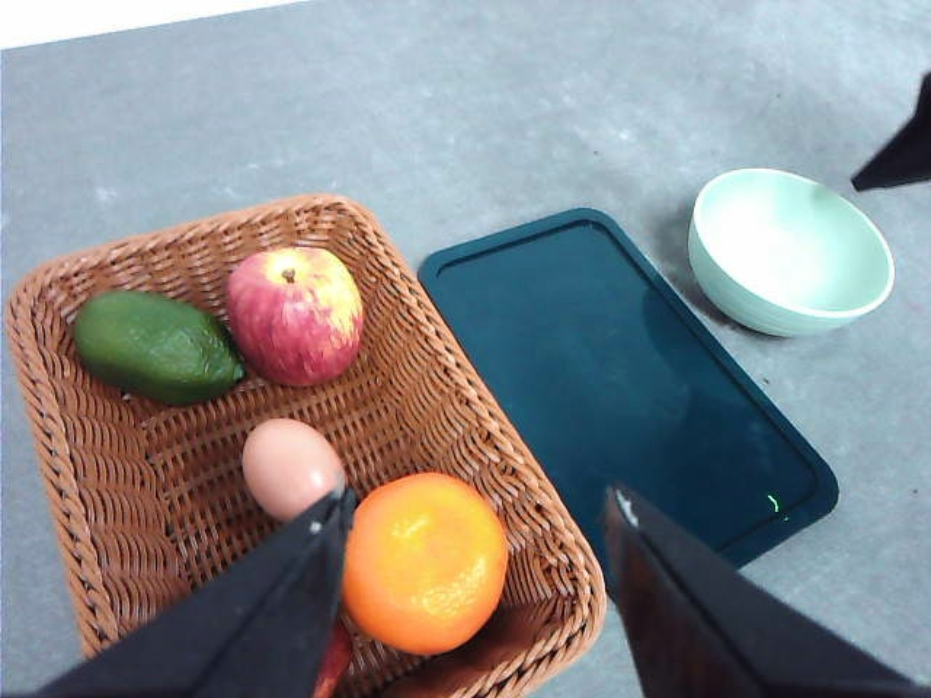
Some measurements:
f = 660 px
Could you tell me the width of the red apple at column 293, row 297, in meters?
Around 0.068 m across.

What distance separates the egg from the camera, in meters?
Maybe 0.317 m.

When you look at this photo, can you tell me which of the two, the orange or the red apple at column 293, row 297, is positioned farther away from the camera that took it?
I think the red apple.

